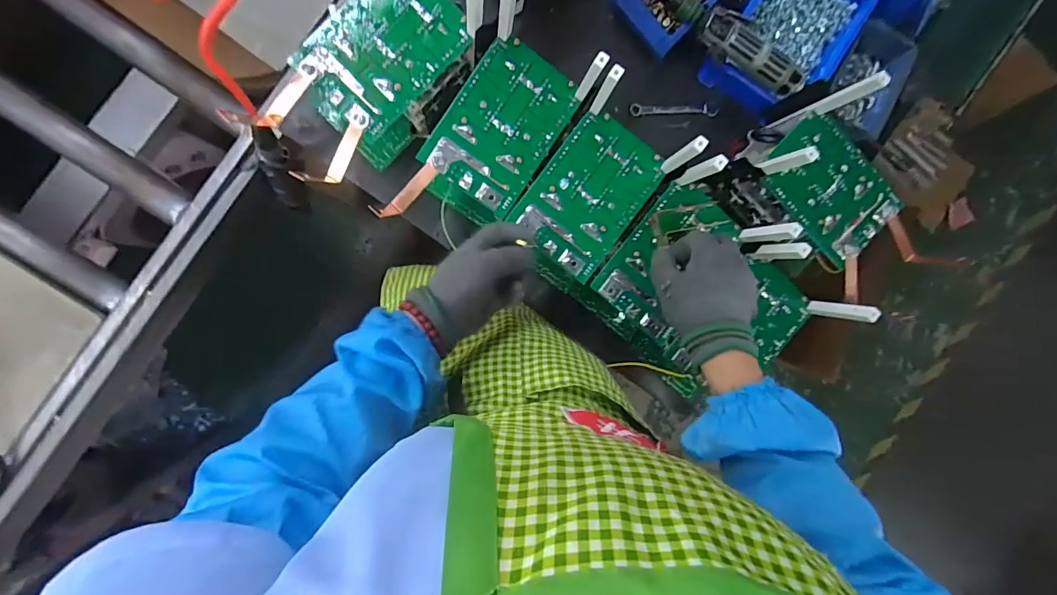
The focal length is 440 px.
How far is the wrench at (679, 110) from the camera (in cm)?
62.6
